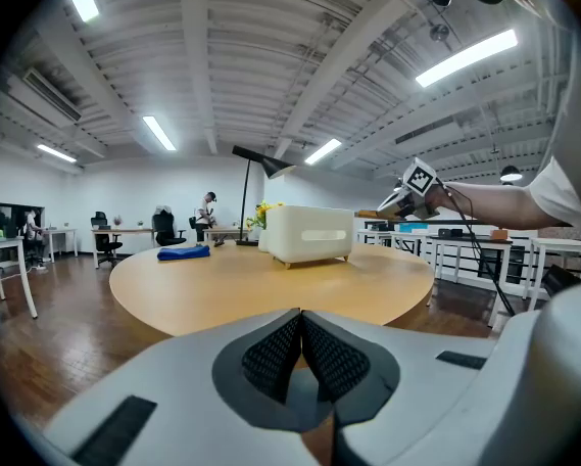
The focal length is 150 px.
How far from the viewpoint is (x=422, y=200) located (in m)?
0.30

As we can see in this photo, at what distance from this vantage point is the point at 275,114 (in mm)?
2446

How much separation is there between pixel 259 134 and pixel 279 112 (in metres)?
0.79

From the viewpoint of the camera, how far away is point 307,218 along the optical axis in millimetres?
307

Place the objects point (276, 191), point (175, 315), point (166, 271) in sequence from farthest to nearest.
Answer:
point (276, 191) > point (166, 271) > point (175, 315)

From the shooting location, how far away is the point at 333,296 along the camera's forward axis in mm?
186

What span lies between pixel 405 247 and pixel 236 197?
174.18 inches

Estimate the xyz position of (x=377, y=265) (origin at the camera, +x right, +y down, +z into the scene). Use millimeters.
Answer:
(201, 77, 324)

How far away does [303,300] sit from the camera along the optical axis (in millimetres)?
180

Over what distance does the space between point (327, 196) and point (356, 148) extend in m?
1.52

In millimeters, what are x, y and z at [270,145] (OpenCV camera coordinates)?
(-528, -2139, 3463)

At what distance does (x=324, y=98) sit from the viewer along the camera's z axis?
6.591 feet

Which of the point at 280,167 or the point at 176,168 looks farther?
the point at 176,168

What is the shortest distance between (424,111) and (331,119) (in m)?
1.73

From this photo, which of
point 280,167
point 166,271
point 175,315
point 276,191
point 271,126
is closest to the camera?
point 175,315

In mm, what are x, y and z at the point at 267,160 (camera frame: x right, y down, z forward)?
(-114, -336, 678)

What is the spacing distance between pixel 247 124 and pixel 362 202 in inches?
150.84

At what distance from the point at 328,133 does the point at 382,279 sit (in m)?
3.58

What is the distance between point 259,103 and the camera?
7.099 ft

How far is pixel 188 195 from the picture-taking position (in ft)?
10.67

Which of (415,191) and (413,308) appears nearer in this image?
(413,308)

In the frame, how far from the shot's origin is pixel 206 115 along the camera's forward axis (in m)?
2.12

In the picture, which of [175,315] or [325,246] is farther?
[325,246]
